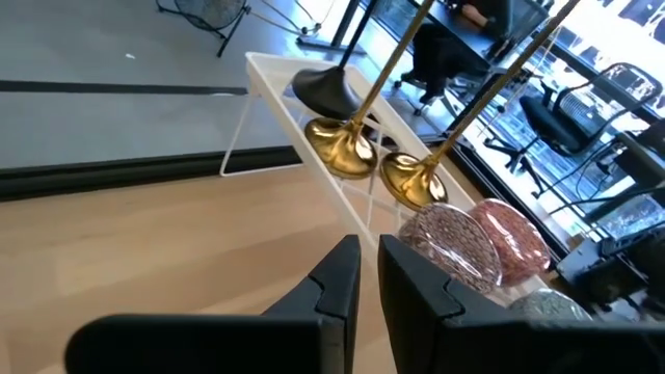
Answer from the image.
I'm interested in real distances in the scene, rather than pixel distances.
1. Based on this photo, what's the distance between pixel (331,41) and pixel (115,49)? Roughly is fine.
Approx. 1.8 m.
2. distance camera pixel (631,63)
Roughly is fine.
Approx. 2.6 m.
3. What's the depth of pixel (556,74) in this frame? Roughly is fine.
Approx. 2.9 m.
